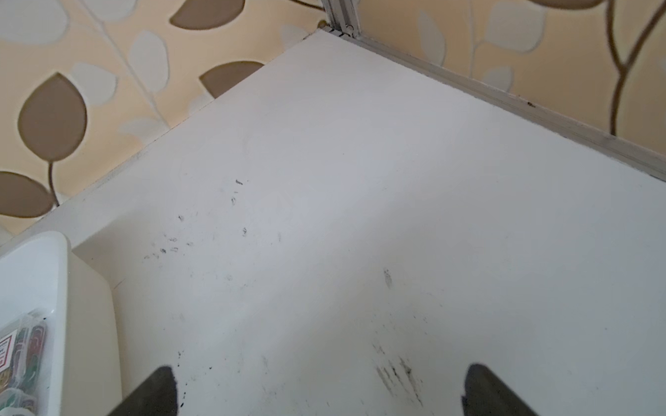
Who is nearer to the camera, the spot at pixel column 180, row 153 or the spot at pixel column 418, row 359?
spot at pixel column 418, row 359
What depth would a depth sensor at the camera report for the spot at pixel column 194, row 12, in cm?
44.5
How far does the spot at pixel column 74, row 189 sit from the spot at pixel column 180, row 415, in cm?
40.8
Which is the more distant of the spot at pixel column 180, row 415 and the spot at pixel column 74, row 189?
spot at pixel column 74, row 189
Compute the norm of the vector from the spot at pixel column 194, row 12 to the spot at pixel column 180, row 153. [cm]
18.3
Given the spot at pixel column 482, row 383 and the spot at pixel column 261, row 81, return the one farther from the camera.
spot at pixel column 261, row 81
